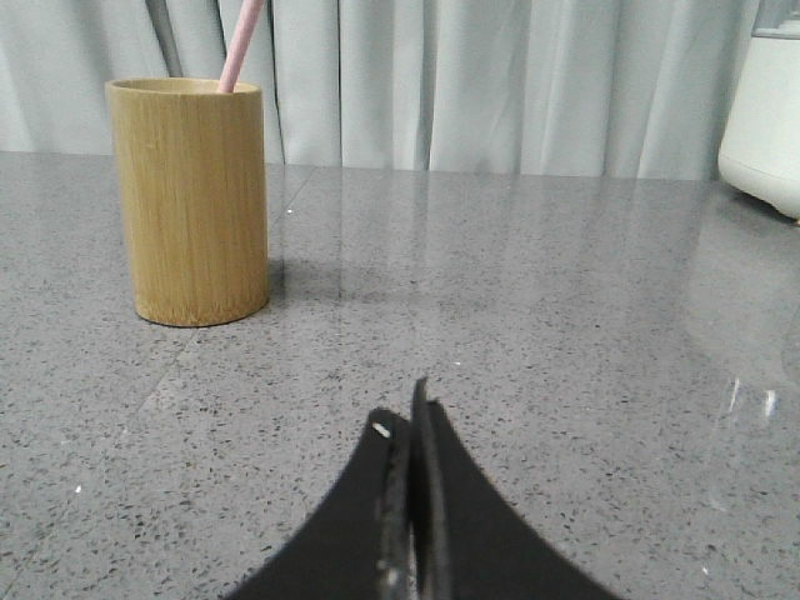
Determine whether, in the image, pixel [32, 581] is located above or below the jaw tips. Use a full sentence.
In the image, pixel [32, 581] is below the jaw tips.
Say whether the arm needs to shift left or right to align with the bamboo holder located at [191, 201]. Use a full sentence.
Relative to the gripper, the bamboo holder located at [191, 201] is on the left.
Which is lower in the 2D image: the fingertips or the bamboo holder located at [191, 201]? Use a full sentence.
In the 2D image, the fingertips appear lower than the bamboo holder located at [191, 201].
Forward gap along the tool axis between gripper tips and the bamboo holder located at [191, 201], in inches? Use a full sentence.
For the fingertips to be even with the bamboo holder located at [191, 201], the arm must advance 8.9 inches.
